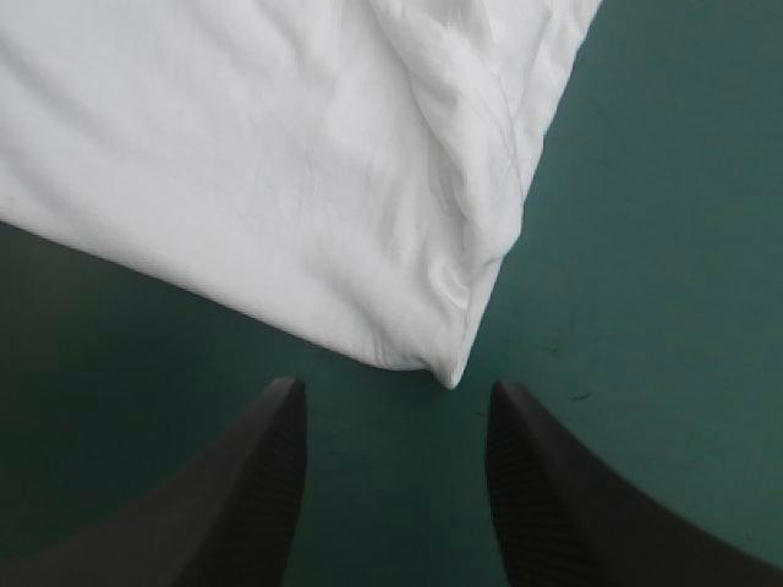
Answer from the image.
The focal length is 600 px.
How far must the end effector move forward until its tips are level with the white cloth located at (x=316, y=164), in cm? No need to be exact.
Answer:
Approximately 17 cm
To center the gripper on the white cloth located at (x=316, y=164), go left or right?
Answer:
Left
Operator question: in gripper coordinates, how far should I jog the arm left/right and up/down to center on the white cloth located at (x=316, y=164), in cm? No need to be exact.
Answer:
Left by 3 cm, up by 2 cm
